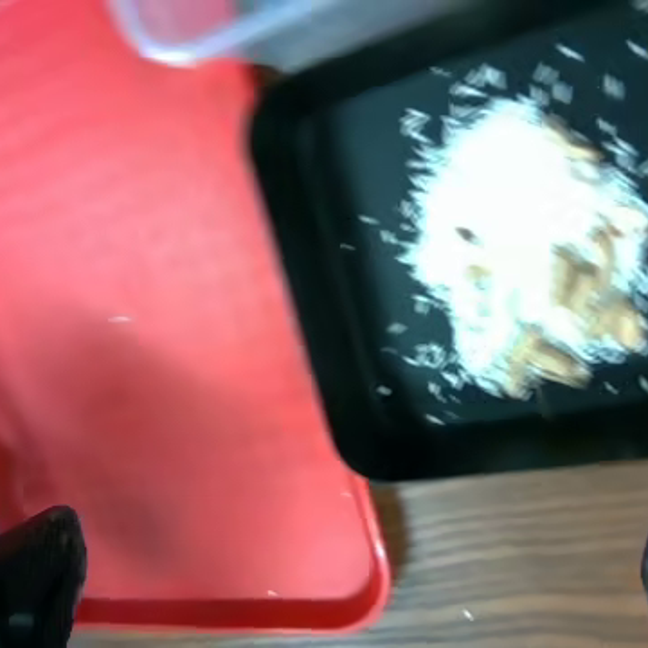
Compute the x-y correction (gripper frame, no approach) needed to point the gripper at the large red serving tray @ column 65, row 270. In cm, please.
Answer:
18.4cm left, 4.8cm down
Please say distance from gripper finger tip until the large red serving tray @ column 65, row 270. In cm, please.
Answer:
32.5cm
